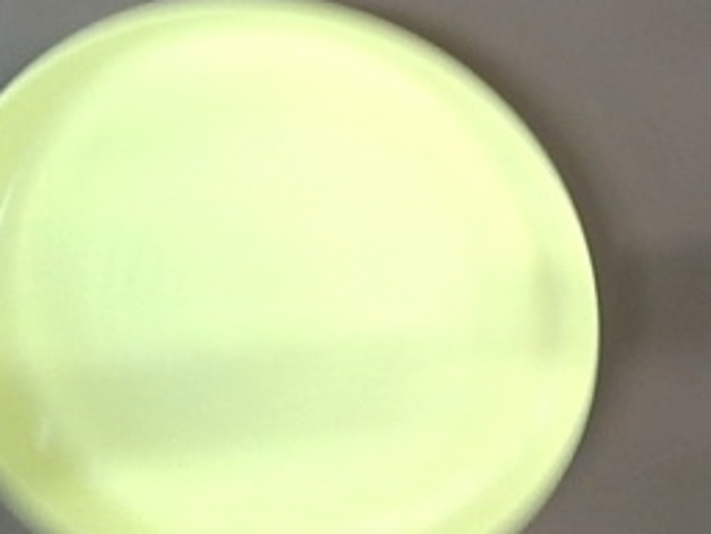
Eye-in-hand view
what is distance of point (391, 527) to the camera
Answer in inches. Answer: Roughly 13.3 inches.
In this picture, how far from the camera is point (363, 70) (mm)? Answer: Maybe 285 millimeters.
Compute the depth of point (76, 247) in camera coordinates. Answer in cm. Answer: About 31.8 centimeters from the camera.
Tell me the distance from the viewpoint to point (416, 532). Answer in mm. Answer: 337 millimeters or so.
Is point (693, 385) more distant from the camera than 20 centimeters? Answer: yes
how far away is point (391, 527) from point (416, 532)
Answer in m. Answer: That's roughly 0.008 meters.
